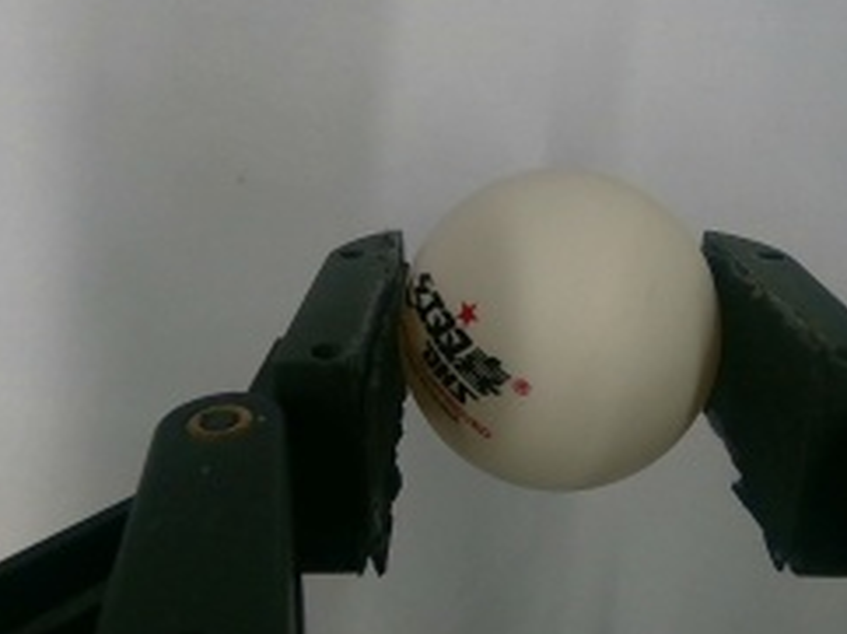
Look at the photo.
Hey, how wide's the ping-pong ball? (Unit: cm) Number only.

3.1

